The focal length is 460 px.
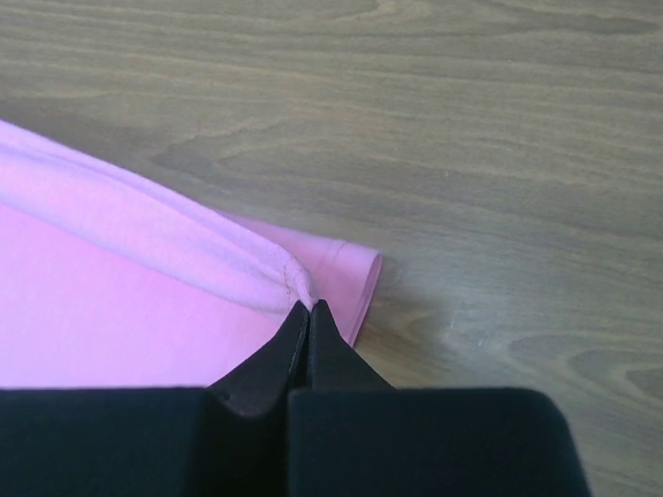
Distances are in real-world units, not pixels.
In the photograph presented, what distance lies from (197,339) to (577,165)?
20.1 cm

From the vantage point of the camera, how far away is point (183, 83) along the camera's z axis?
25.8cm

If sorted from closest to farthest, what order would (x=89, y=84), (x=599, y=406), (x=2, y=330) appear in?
(x=599, y=406)
(x=2, y=330)
(x=89, y=84)

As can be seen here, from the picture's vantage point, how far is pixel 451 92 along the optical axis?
23.0 centimetres

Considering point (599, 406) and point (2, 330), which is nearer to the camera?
point (599, 406)

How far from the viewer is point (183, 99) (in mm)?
256

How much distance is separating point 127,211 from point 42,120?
0.320ft

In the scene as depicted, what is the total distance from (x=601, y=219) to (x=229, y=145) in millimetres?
187

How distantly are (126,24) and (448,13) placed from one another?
0.189 metres

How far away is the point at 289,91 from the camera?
245 mm

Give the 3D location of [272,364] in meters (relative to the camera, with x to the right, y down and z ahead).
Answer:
(-0.012, 0.024, 0.092)

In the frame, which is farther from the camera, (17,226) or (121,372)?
(17,226)

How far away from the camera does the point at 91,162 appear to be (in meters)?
0.238

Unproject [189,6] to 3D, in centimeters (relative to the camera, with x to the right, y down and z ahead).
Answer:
(-8.4, -14.3, 26.7)

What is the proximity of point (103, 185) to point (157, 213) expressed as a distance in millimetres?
36

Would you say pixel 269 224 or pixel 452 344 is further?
pixel 269 224

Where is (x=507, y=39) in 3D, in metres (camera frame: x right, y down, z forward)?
(0.089, -0.106, 0.230)

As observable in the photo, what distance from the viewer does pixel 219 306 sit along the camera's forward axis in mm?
225

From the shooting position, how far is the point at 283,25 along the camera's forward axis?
0.253 metres

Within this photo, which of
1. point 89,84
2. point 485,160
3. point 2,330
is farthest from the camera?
point 89,84

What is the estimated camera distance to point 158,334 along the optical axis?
0.754 feet

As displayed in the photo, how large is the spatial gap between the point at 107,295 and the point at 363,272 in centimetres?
13.6

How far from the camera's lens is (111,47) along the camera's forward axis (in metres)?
0.271
